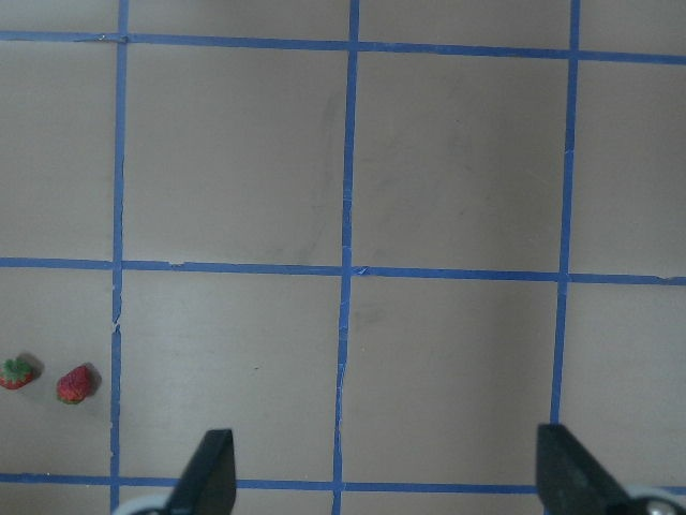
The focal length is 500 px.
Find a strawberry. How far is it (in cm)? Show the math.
Pixel: (75, 386)
Opposite edges: (67, 375), (84, 398)
Size in the image = √((84 - 67)² + (398 - 375)²) = 29 px
True size ≈ 3.0 cm
Distance from the camera = focal length · true size / size in the image = 500 · 3.0 / 29 = 51.7 cm
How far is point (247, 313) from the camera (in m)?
0.530
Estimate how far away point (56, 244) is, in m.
0.522
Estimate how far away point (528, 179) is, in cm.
53.1
